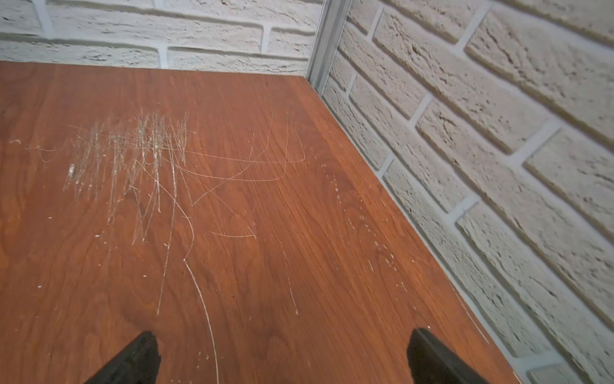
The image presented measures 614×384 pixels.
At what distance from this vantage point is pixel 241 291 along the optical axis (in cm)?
20.9

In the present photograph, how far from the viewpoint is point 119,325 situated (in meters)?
0.167

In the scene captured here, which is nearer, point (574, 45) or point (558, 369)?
point (574, 45)

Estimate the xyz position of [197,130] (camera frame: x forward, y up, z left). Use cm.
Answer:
(31.8, 7.4, 14.3)

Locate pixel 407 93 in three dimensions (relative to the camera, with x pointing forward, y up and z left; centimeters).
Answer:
(36.8, 12.6, -13.5)

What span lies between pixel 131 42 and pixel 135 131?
181mm

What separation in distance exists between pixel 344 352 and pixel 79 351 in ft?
0.617

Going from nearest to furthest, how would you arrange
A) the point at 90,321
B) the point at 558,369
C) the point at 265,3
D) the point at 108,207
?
the point at 90,321
the point at 108,207
the point at 558,369
the point at 265,3

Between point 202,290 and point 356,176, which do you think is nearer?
point 202,290

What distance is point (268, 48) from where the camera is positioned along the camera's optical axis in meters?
0.469

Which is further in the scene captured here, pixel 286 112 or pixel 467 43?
pixel 286 112

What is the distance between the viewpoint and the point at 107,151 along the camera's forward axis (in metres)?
0.257

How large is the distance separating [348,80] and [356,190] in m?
0.231

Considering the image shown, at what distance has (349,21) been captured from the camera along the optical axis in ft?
1.476

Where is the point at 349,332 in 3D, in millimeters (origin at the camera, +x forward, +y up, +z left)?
(217, -111, -35)

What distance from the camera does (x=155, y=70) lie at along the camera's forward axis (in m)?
0.375

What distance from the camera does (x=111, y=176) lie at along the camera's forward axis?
23.9cm

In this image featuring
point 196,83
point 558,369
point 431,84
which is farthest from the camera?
point 196,83

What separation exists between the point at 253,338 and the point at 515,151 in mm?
292

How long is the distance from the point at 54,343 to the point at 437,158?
0.403m

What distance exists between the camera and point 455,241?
0.335 meters

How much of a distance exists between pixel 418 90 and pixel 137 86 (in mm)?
383

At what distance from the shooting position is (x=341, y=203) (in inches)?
12.21
